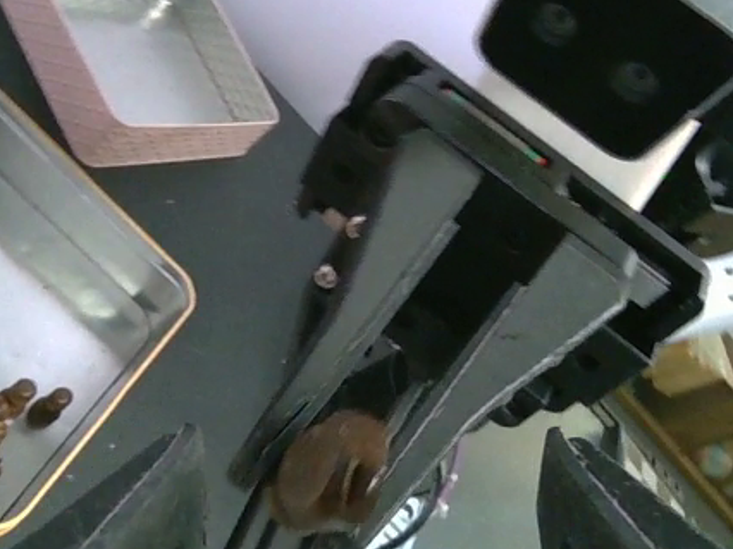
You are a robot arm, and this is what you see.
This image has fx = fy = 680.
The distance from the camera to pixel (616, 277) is 15 centimeters.
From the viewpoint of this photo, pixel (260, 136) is 58 centimeters away.
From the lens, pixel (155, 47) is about 58 centimeters away.
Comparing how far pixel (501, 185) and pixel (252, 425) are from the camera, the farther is pixel (252, 425).
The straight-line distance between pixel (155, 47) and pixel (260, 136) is 12 centimeters.
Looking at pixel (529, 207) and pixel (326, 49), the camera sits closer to pixel (529, 207).
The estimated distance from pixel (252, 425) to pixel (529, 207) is 36 centimeters.
